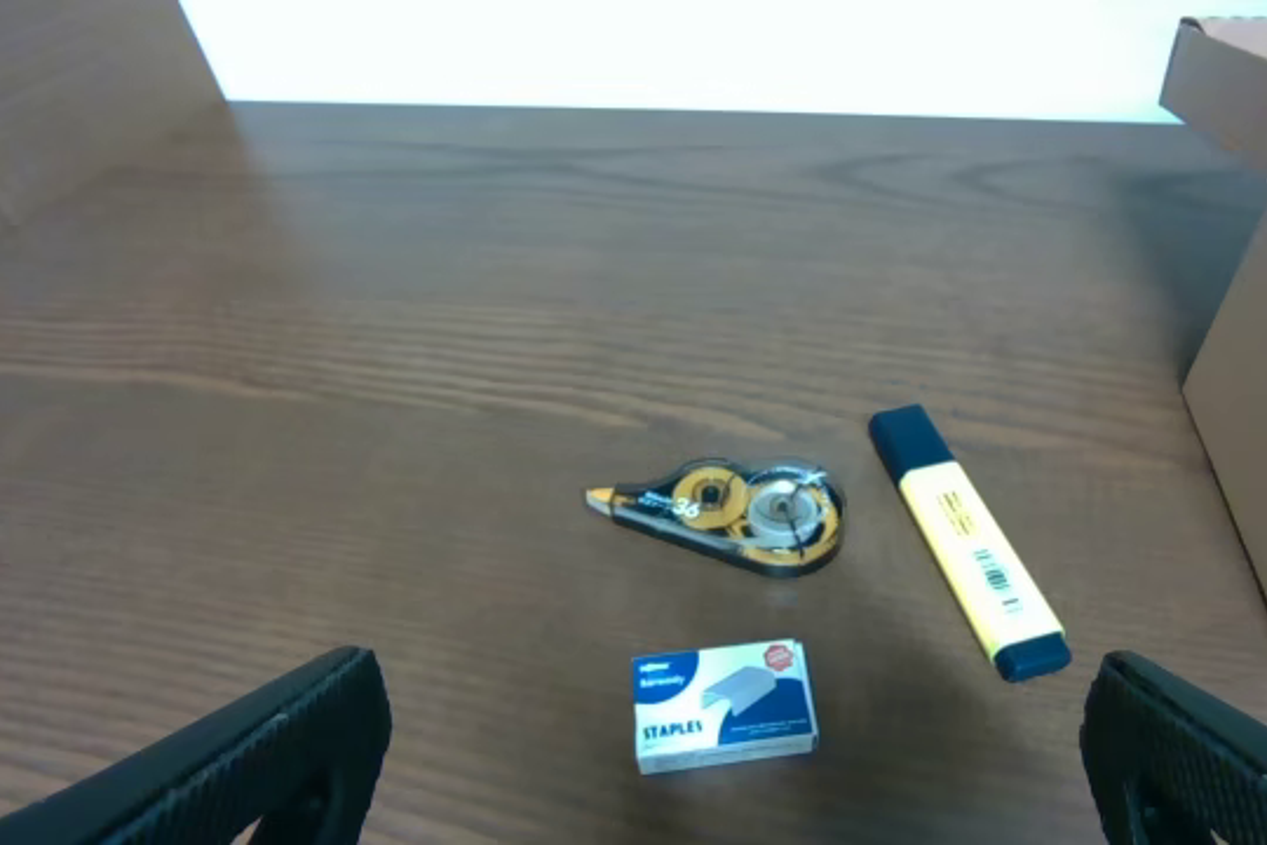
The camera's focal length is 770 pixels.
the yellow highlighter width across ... 1.0 inches
